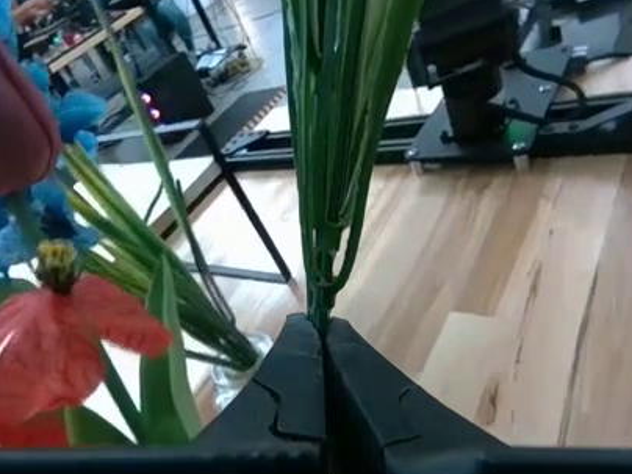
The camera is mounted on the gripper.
Quick one: the surface at (551, 107) or the surface at (477, 338), which is farther out from the camera?
=> surface at (551, 107)
What's farther from the viewpoint: the surface at (382, 179) or the surface at (344, 344)?
=> surface at (382, 179)
Seen from the camera, which is farther off, the surface at (179, 57) or the surface at (205, 5)?
=> surface at (205, 5)
